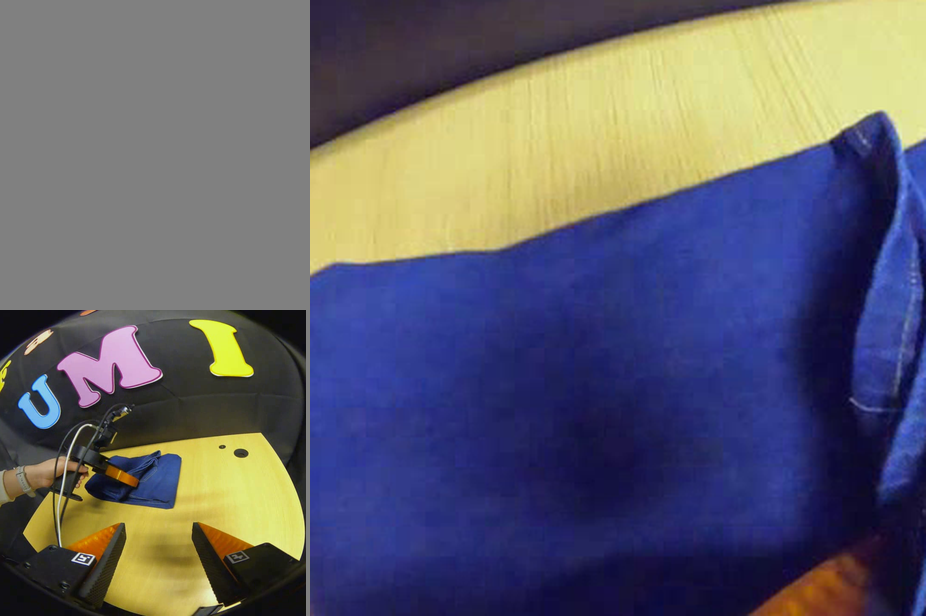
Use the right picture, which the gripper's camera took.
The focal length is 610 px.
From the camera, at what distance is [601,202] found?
24.9 cm

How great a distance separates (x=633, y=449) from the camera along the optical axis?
185mm

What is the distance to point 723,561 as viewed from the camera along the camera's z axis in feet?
0.535

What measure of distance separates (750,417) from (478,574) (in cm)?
11.3

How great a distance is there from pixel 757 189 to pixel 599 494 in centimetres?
12.8

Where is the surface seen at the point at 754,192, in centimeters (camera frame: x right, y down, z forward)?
(4.7, -4.6, 20.4)

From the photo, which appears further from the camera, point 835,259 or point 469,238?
point 469,238

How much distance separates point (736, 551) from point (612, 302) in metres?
0.099

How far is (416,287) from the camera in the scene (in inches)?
8.97

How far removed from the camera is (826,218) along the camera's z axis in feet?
0.631

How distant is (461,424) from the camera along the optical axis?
206 mm

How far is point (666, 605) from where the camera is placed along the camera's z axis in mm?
162

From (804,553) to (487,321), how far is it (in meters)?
0.137

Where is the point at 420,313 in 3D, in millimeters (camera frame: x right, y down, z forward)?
(-79, 3, 224)

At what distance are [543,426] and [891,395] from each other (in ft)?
0.372

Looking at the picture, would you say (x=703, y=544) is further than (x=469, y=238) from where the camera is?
No

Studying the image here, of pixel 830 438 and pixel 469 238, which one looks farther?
pixel 469 238

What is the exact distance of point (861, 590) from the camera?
4.33 inches

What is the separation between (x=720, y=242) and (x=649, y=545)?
11.4cm

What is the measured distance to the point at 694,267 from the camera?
0.662ft

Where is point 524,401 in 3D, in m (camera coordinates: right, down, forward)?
(-0.034, 0.034, 0.203)
